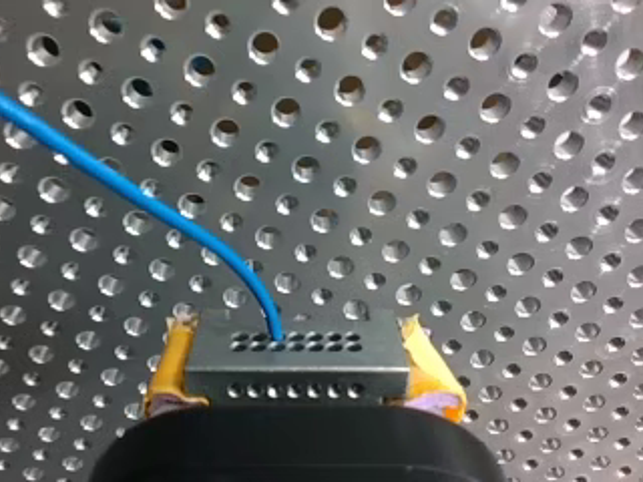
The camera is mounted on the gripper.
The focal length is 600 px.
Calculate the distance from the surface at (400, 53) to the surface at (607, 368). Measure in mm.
156mm.

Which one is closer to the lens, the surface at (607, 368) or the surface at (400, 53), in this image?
The surface at (400, 53).

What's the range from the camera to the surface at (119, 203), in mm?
197mm.

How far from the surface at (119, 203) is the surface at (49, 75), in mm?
45mm.

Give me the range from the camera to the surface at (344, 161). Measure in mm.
196mm.

